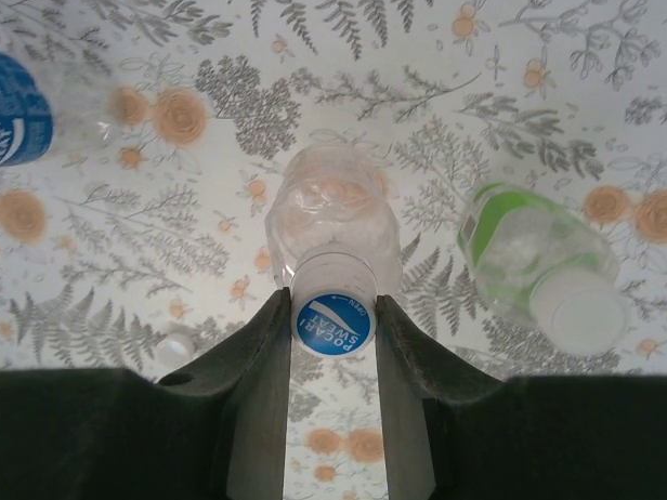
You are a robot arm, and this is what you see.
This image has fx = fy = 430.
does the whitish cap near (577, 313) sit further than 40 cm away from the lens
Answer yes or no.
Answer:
No.
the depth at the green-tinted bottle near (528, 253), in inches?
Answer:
8.1
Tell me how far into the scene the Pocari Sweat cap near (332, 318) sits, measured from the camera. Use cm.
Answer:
11.4
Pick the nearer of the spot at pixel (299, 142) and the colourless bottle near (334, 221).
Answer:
colourless bottle near (334, 221)
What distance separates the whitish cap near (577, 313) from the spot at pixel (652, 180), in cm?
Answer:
19.4
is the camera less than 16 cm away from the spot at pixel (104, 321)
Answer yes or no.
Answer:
No.
